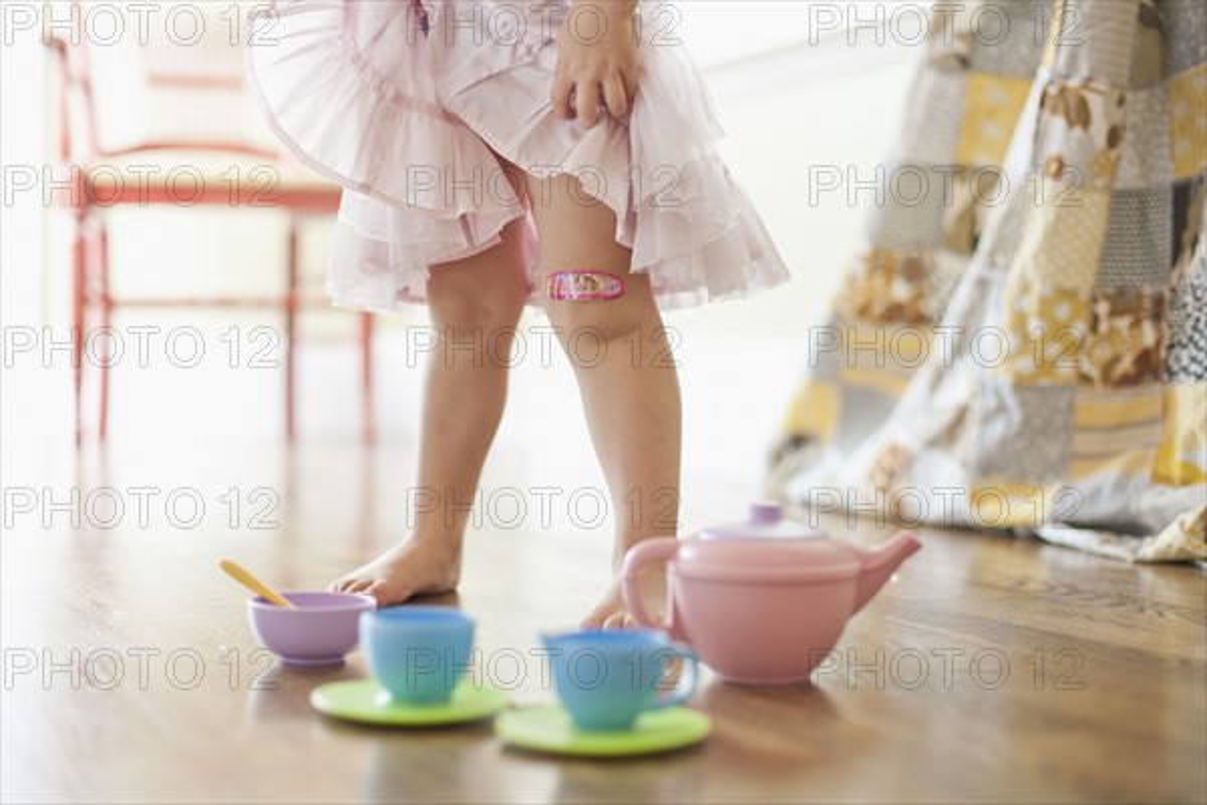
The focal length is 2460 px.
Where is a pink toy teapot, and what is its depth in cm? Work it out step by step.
Position in the image: (763, 592)
Endpoints: (626, 602), (920, 546)
Span in the image = sqrt((920 - 626)^2 + (602 - 546)^2) = 299 px
Physical span ≈ 17.4 cm
Depth = focal length * physical span / span in the image = 2460 * 17.4 / 299 = 143.2 cm
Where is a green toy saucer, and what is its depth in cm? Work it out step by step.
Position in the image: (602, 743)
Endpoints: (495, 731), (707, 733)
Span in the image = sqrt((707 - 495)^2 + (733 - 731)^2) = 212 px
Physical span ≈ 11.0 cm
Depth = focal length * physical span / span in the image = 2460 * 11.0 / 212 = 127.6 cm
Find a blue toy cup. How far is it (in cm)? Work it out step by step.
Position in the image: (618, 675)
Endpoints: (554, 677), (697, 675)
Span in the image = sqrt((697 - 554)^2 + (677 - 675)^2) = 143 px
Physical span ≈ 7.4 cm
Depth = focal length * physical span / span in the image = 2460 * 7.4 / 143 = 127.3 cm
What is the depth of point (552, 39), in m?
1.70
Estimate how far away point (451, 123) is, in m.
1.74
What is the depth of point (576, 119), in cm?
167.9
